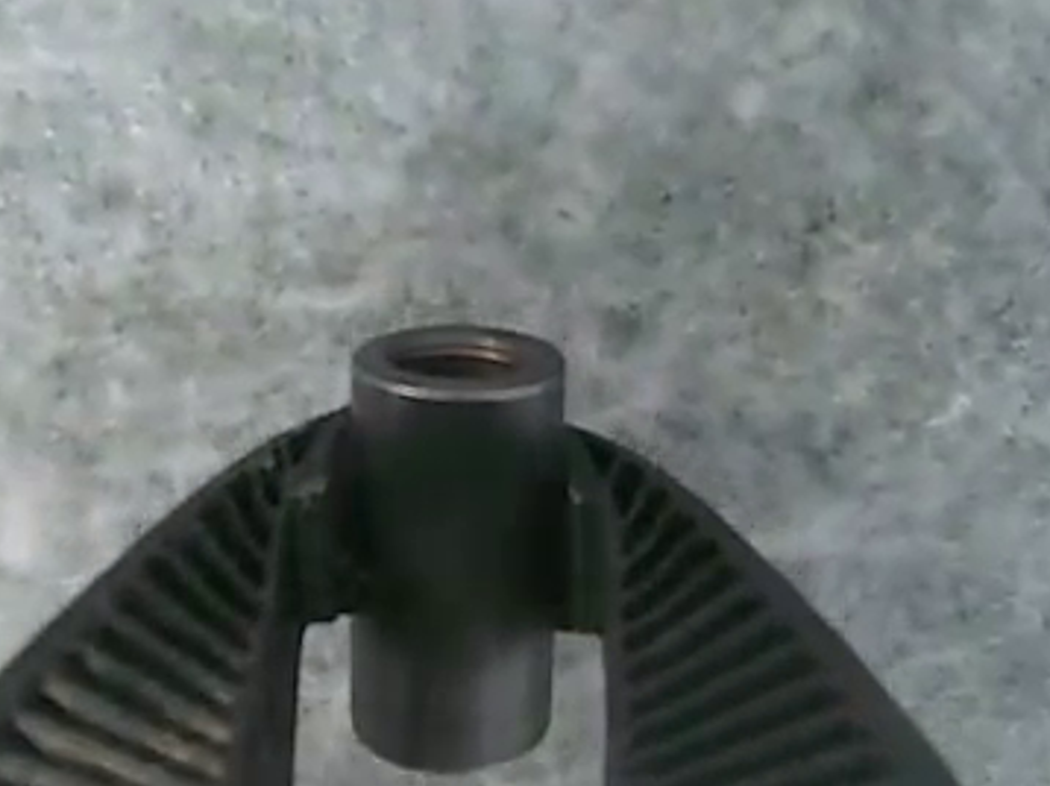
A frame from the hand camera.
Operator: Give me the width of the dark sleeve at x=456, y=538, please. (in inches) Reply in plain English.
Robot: Edge to edge, the dark sleeve at x=456, y=538 spans 0.8 inches.
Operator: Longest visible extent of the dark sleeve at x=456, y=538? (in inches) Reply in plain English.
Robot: The estimated length of the dark sleeve at x=456, y=538 is 1.6 inches.
